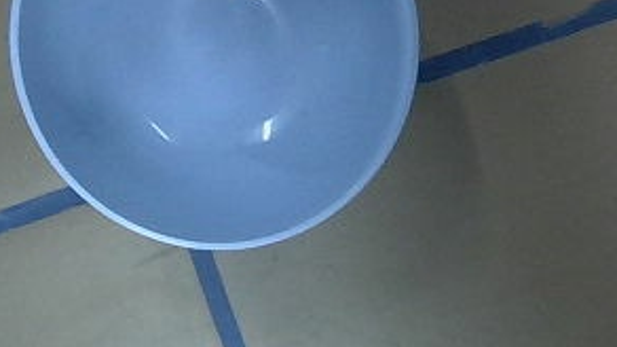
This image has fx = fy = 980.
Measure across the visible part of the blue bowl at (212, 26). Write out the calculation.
Real span ~ 15.0 cm
Opposite edges: (11, 40), (417, 40)
Span in the image = 417 - 11 = 406 px
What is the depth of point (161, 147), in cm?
41.9
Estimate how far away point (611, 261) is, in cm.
45.1
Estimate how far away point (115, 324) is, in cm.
45.4
